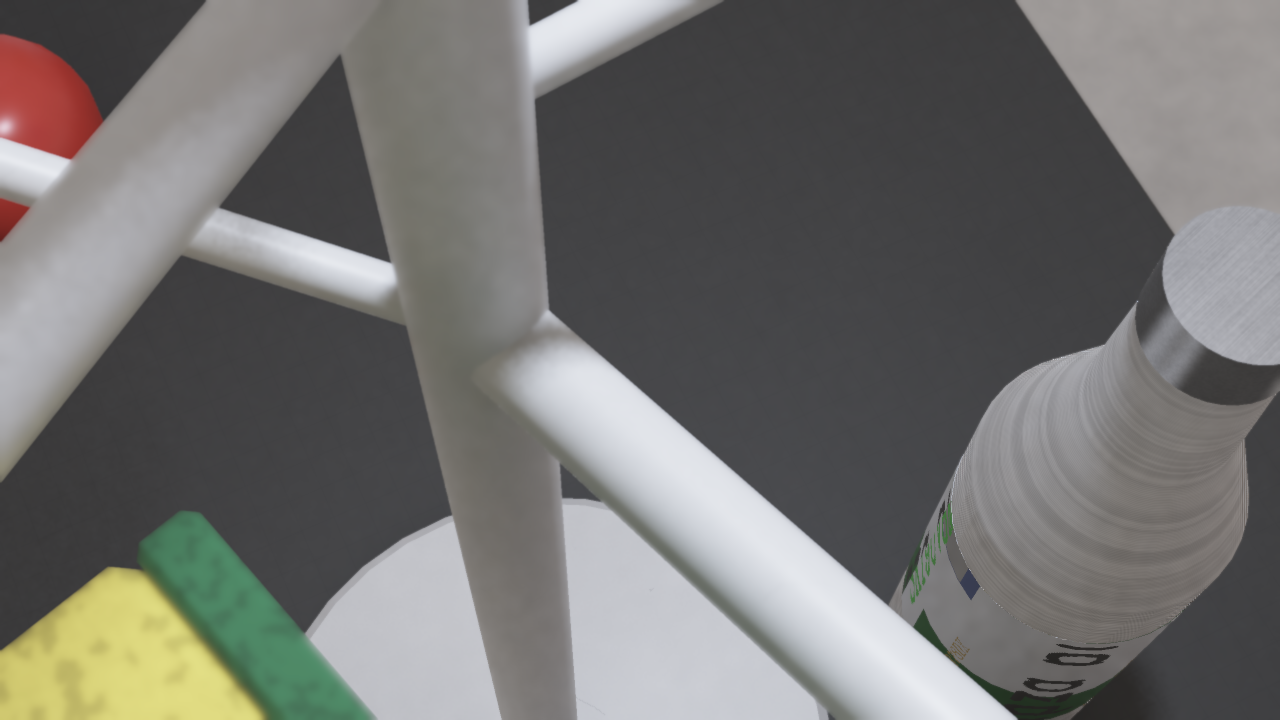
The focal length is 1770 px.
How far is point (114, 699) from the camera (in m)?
0.133
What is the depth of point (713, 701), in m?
0.485
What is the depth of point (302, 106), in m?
0.579
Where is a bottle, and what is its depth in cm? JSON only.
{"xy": [1107, 481], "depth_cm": 34.4}
